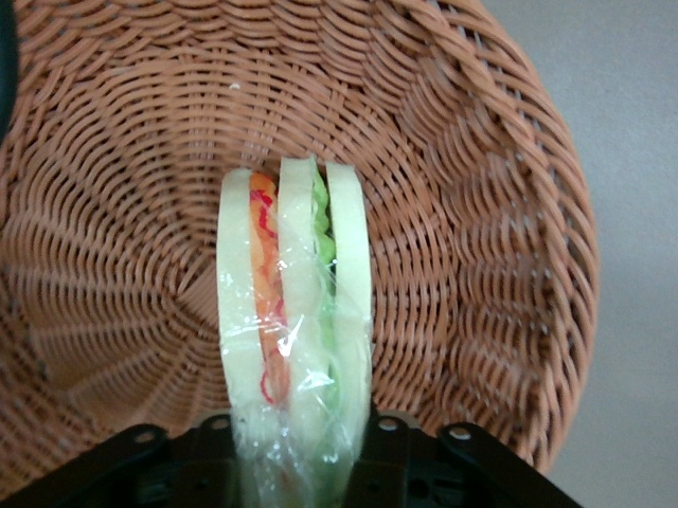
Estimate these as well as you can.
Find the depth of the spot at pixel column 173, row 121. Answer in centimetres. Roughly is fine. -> 17 centimetres.
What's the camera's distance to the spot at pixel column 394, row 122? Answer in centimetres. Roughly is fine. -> 17 centimetres.
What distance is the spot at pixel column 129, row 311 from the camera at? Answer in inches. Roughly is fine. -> 8 inches.
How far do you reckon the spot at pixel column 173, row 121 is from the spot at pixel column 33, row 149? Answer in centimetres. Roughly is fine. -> 7 centimetres.
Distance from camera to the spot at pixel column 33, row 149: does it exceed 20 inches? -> Nope.
